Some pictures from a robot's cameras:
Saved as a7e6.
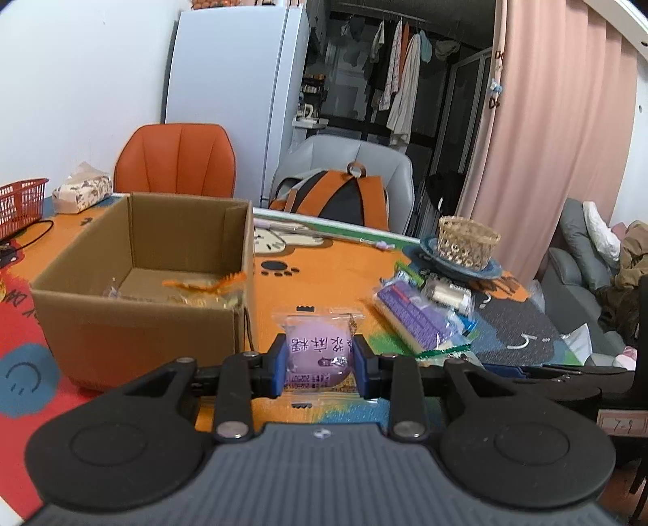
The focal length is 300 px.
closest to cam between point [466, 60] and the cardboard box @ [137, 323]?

The cardboard box @ [137, 323]

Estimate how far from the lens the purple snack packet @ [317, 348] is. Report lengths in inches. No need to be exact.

Around 5 in

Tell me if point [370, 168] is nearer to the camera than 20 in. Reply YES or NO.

NO

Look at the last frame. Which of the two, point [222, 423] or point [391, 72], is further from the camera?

Point [391, 72]

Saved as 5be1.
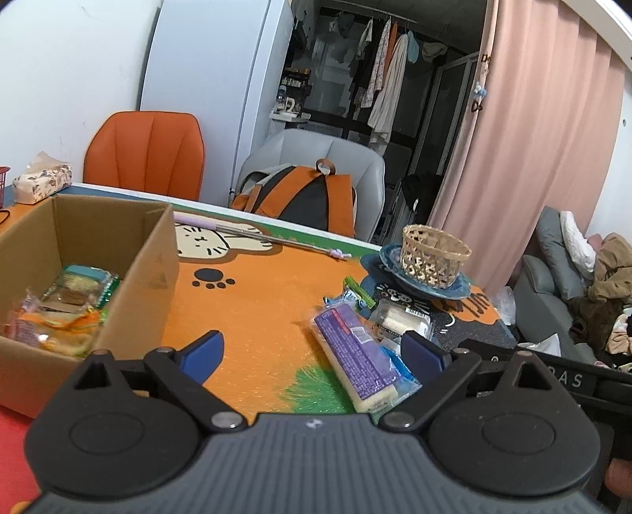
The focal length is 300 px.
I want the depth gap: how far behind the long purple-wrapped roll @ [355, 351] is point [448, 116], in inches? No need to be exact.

Around 79 in

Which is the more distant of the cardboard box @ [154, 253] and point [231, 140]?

Point [231, 140]

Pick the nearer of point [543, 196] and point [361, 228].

Point [361, 228]

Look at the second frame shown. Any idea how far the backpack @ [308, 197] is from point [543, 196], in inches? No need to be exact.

Around 66 in

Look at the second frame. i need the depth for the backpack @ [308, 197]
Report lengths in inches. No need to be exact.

Around 31 in

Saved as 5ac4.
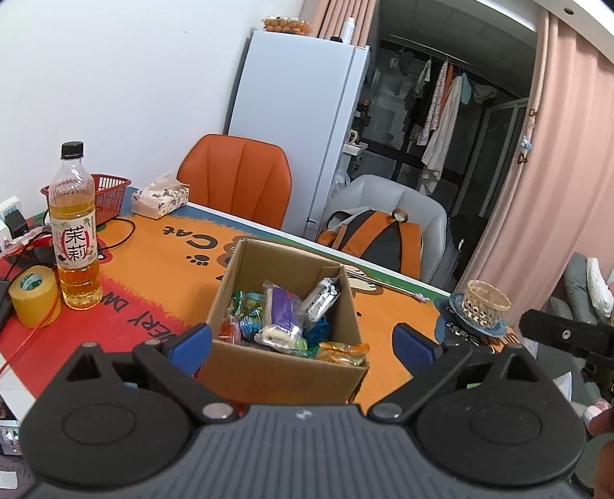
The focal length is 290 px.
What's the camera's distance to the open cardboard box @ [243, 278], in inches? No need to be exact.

Around 16 in

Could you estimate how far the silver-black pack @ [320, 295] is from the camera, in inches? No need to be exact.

Around 14 in

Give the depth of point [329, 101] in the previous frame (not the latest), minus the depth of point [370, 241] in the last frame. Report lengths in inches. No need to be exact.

77 in

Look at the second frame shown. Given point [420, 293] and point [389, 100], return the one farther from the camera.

Point [389, 100]

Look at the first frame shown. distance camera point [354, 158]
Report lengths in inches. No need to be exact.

Around 38 in

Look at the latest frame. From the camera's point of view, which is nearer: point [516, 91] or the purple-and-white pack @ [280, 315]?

The purple-and-white pack @ [280, 315]

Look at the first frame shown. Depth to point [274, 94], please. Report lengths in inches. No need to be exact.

Around 39 in

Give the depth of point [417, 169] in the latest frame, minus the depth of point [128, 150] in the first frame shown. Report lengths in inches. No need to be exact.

86 in

